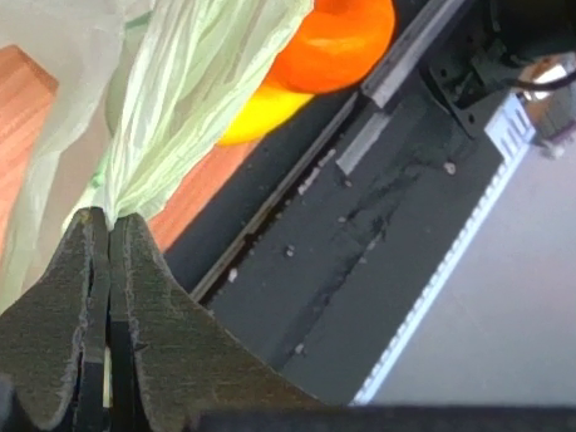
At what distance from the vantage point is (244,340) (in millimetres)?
467

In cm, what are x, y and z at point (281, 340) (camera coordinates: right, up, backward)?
(-0.6, -7.0, -48.4)

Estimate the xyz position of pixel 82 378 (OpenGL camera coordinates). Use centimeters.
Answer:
(-2.1, -1.7, -8.3)

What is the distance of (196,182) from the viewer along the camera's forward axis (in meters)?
0.448

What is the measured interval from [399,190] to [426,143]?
0.042 m

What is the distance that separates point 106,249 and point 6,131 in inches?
10.75

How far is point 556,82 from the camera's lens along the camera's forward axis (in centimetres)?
64.7

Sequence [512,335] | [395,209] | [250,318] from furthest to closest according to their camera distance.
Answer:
[512,335]
[395,209]
[250,318]

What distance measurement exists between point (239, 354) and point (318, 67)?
1.037 ft

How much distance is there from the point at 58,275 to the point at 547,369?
0.593m

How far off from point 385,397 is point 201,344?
46.2cm

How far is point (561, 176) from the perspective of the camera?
678 mm

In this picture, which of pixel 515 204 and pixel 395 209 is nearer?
pixel 395 209

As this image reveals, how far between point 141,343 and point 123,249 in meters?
0.037

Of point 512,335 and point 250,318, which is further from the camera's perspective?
point 512,335

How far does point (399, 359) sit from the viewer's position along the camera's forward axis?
54.9cm

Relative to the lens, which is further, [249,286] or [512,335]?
[512,335]

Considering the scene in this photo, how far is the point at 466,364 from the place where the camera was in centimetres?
59.2

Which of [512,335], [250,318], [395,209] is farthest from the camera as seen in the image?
[512,335]

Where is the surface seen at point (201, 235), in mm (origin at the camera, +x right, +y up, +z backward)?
(-50, -11, -459)

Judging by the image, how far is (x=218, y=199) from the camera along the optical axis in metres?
0.468

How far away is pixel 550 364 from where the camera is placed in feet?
2.153

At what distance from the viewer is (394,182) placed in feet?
1.808
